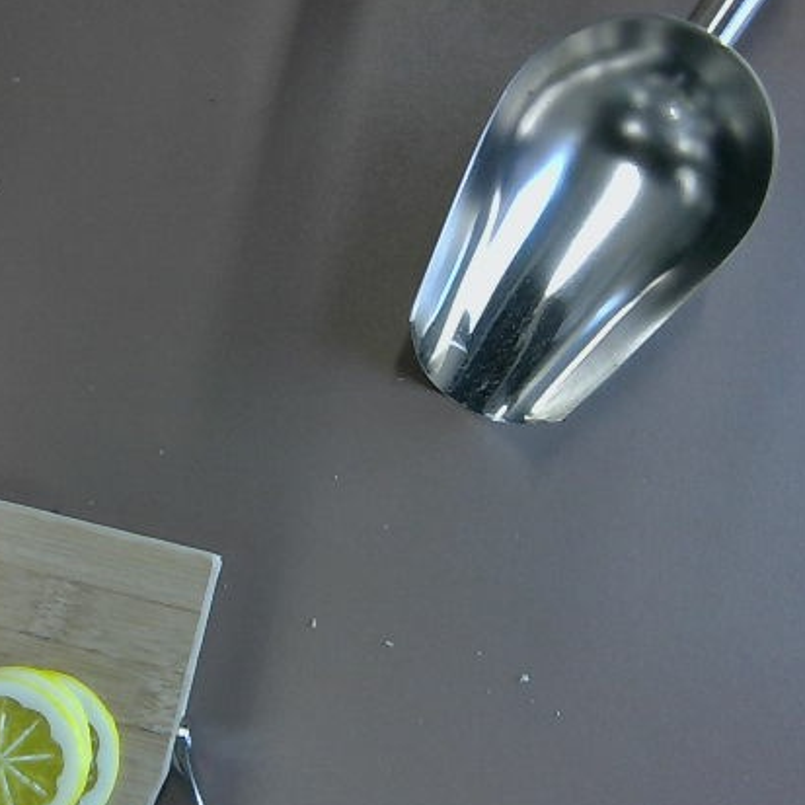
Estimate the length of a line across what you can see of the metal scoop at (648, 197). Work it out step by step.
Actual size ~ 10.0 cm
Edge pixels: (489, 117), (740, 243)
Size in the image = sqrt((740 - 489)**2 + (243 - 117)**2) = 281 px
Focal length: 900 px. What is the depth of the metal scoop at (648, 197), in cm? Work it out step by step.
Distance from the camera = focal length * actual size / size in the image = 900 * 10.0 / 281 = 32.0 cm
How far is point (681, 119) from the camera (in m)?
0.321
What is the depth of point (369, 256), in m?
0.349
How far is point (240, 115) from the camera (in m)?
0.353
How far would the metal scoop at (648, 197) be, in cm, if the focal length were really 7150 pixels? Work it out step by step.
Distance from the camera = focal length * actual size / size in the image = 7150 * 10.0 / 281 = 254.4 cm
